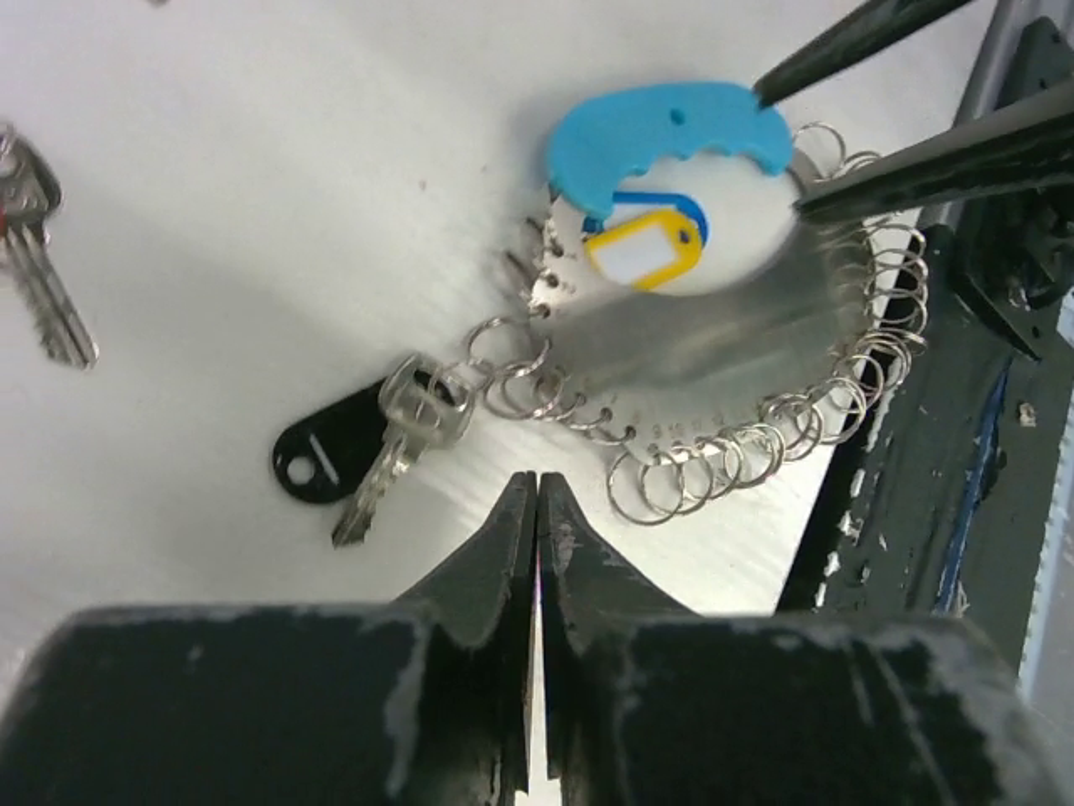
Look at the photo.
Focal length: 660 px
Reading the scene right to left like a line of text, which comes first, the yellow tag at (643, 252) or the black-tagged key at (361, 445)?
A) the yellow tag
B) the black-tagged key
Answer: A) the yellow tag
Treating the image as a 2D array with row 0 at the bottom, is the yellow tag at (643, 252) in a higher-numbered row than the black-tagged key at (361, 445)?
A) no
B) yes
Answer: B) yes
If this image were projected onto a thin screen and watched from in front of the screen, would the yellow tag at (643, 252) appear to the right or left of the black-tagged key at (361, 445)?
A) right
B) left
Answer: A) right
